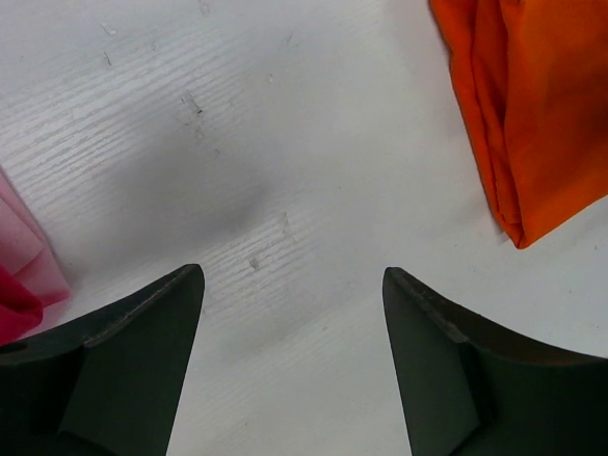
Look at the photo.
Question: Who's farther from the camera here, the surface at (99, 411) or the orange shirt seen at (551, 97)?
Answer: the orange shirt seen at (551, 97)

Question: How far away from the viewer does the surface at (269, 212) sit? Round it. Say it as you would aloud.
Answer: nine inches

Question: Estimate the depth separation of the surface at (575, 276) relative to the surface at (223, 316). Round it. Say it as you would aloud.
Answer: three inches

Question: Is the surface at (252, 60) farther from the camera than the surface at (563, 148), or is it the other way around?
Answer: the surface at (563, 148)

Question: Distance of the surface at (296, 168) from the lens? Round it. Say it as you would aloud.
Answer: nine inches

